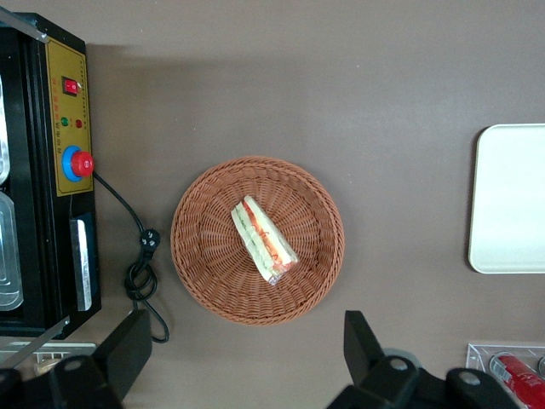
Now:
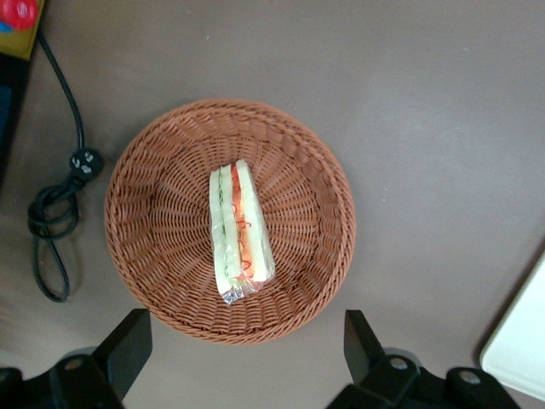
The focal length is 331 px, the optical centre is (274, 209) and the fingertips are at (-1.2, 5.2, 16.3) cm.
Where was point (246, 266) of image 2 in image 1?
[275, 258]
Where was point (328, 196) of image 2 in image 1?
[311, 195]
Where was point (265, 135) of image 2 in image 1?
[254, 173]
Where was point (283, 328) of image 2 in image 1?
[320, 294]
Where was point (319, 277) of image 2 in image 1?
[329, 250]
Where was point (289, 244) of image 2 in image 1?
[300, 237]
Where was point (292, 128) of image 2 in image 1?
[269, 163]
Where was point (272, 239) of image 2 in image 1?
[288, 239]
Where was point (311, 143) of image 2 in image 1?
[285, 167]
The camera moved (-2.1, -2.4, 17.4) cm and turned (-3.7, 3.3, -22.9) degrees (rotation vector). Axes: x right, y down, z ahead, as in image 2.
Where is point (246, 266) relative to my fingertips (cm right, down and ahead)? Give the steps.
Same point in image 1: (275, 258)
Lens distortion: small
Corrected for the turn = (275, 258) rotated by (3.7, -3.3, 22.9) degrees = (242, 230)
Shift in y = 230 - 266 = -36 px
Pixels from centre = 230 - 209 = 21 px
Depth = (focal length · move down - pixels from centre · move ahead) / shift = (331 · (-2.4) - 21 · 17.4) / (-36) = (-794.4 - 365.4) / (-36) = -1159.8 / (-36) = 32.2 cm
Right of the camera = (x - centre x) · depth / focal length = (246 - 274) · 32.2 / 331 = -2.7 cm
Down from the camera = (y - centre y) · depth / focal length = (266 - 209) · 32.2 / 331 = 5.5 cm
Offset = (right, down, depth) - fingertips = (-2.7, 5.5, 32.2) - (-1.2, 5.2, 16.3) = (-1.5, 0.3, 15.9) cm
Between the fingers? no
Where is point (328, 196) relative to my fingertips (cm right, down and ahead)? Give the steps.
Same point in image 1: (311, 195)
Lens distortion: small
Corrected for the turn = (311, 195) rotated by (3.7, -3.3, 22.9) degrees = (299, 186)
Shift in x = 299 - 328 = -29 px
Pixels from centre = 299 - 274 = 25 px
Depth = (focal length · move right - pixels from centre · move ahead) / shift = (331 · (-2.1) - 25 · 17.4) / (-29) = (-695.1 - 435) / (-29) = -1130.1 / (-29) = 39.0 cm
Right of the camera = (x - centre x) · depth / focal length = (328 - 274) · 39.0 / 331 = 6.4 cm
Down from the camera = (y - centre y) · depth / focal length = (196 - 209) · 39.0 / 331 = -1.5 cm
Offset = (right, down, depth) - fingertips = (6.4, -1.5, 39.0) - (-1.2, 5.2, 16.3) = (7.6, -6.7, 22.7) cm
Between the fingers? no
